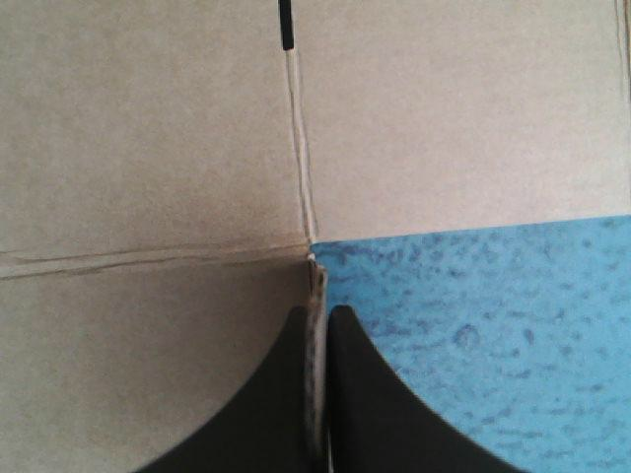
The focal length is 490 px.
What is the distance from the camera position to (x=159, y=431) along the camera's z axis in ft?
0.551

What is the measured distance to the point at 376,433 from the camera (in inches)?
2.69

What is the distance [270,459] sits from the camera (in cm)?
6.1

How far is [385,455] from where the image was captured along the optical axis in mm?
62

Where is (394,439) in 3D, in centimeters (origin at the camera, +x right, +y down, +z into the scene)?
(1.1, 3.1, 6.7)

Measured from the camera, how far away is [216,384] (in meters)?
0.169

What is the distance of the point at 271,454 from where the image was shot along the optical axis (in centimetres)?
6.3

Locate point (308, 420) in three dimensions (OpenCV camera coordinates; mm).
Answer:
(-1, 32, 76)

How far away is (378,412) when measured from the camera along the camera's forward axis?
0.074m

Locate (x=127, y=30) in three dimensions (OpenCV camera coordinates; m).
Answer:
(-0.061, -0.060, 0.160)

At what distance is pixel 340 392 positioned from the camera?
0.272 feet

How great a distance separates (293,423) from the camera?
7.2 cm

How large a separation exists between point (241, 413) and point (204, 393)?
0.103 m

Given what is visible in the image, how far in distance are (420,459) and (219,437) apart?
0.027 metres
